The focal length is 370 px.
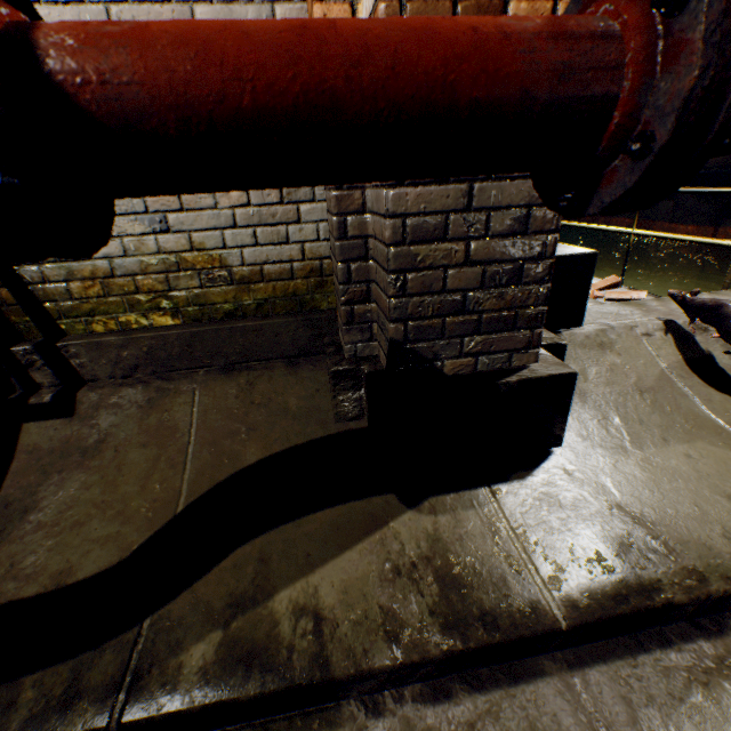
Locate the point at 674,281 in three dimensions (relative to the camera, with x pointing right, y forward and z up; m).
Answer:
(11.23, 13.29, 3.05)

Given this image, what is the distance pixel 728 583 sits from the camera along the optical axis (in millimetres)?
1161

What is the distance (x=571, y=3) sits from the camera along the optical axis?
0.66m

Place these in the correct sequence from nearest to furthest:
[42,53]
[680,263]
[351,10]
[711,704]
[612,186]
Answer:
[42,53] < [612,186] < [711,704] < [351,10] < [680,263]

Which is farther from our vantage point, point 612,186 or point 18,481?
point 18,481

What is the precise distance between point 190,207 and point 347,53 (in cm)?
152

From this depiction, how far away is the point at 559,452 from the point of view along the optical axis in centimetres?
165

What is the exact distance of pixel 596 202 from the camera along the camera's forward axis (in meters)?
0.66

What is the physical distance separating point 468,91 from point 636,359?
2088 millimetres

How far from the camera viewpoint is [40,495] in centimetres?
153

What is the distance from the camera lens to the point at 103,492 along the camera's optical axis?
154 cm

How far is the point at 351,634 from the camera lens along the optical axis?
3.56 ft

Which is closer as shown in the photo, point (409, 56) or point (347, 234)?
point (409, 56)

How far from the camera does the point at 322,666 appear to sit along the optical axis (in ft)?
3.35

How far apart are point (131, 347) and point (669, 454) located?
2612mm

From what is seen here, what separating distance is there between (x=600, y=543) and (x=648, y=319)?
5.31 feet

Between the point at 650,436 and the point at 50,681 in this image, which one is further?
the point at 650,436

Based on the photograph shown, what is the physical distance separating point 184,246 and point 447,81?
1.65 m

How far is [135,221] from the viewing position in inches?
68.0

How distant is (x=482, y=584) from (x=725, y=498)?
1.07m

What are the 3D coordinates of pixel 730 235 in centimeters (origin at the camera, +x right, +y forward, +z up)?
(1151, 1153, 409)

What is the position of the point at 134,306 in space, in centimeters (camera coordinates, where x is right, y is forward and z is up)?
(-120, 189, 30)

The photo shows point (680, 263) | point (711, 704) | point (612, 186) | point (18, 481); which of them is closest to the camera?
point (612, 186)
